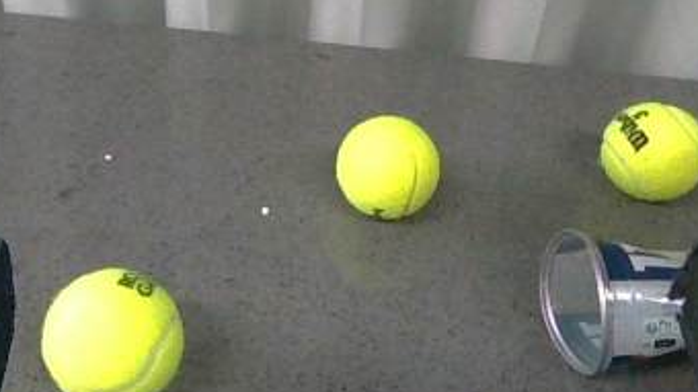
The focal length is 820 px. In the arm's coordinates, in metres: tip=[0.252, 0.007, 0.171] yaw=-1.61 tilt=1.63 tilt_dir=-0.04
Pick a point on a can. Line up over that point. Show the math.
Can: pixel (610, 312)
Going straight down, the gripper lands: below the image
Gap right in the image ≈ 0.174 m
Gap up in the image ≈ 0.242 m
Image right, in the arm's axes = (cos(yaw), sin(yaw)) = (cos(-1.61), sin(-1.61)) = (-0.039, -0.999)
Image up, in the arm's axes = (-sin(yaw), cos(yaw)) = (0.999, -0.039)
Move = gap right · image right + gap up · image up = 0.174 · (-0.039, -0.999) + 0.242 · (0.999, -0.039) = (0.235, -0.183) m
Goal = tip + move = (0.252, 0.007) + (0.235, -0.183) = (0.487, -0.176) m
Distance to move = √(0.235² + (-0.183)²) = 0.298 m
Already lined up (within 0.02 m)? 0.298 ≥ 0.02, so no
